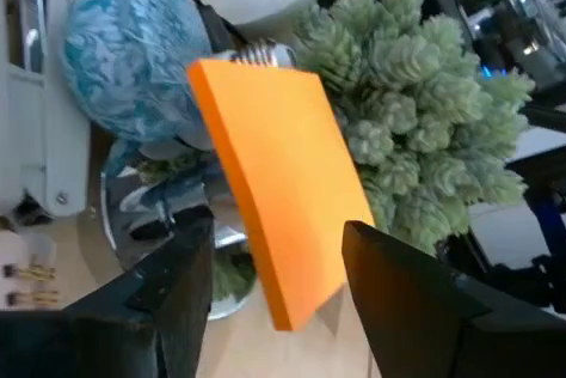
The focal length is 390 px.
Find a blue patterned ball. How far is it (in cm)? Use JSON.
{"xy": [135, 48], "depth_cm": 11.9}
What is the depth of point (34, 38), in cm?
13.3
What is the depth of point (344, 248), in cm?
10.2
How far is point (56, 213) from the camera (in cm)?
12.2
